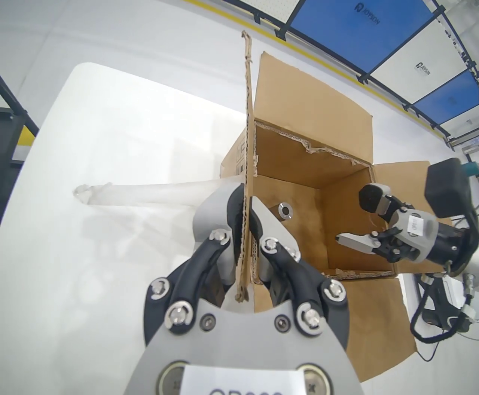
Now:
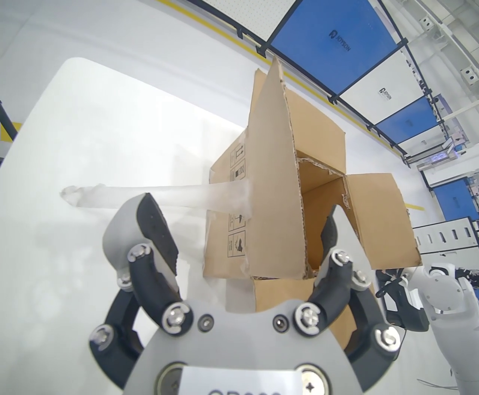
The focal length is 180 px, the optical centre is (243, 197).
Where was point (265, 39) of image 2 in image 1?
[284, 21]
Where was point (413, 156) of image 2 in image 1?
[458, 137]
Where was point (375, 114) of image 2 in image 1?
[413, 92]
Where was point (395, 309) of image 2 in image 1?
[433, 307]
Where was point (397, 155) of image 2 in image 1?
[439, 137]
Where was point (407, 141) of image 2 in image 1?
[450, 121]
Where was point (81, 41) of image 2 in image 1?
[102, 46]
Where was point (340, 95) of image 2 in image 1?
[371, 74]
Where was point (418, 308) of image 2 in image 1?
[458, 307]
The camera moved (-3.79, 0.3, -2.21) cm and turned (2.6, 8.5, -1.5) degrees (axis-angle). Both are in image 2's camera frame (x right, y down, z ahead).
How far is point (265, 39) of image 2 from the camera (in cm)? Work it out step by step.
Same point in image 1: (284, 21)
Lens distortion: too large to triangulate
Depth by eye ≈ 193.9 cm
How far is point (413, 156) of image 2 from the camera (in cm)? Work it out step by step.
Same point in image 1: (458, 137)
Lens distortion: too large to triangulate
Depth by eye ≈ 444.1 cm
